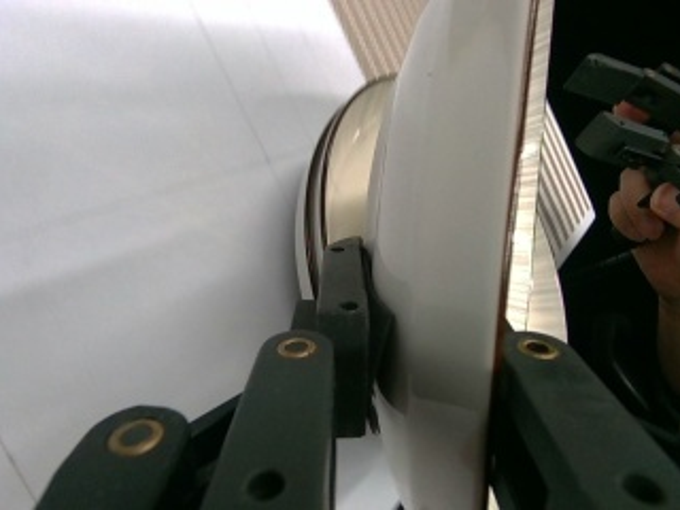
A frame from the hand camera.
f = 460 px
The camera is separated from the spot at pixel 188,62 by 0.181 m.
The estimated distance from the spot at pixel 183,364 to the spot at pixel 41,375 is 0.039 m.
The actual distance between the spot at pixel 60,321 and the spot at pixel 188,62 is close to 0.110 m.
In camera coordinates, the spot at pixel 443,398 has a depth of 0.072 m.
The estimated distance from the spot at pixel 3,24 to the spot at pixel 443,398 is 0.162 m.
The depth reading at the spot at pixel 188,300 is 0.154 m.
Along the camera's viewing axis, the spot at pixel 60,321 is 0.126 m out.
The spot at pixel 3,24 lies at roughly 0.138 m from the camera.
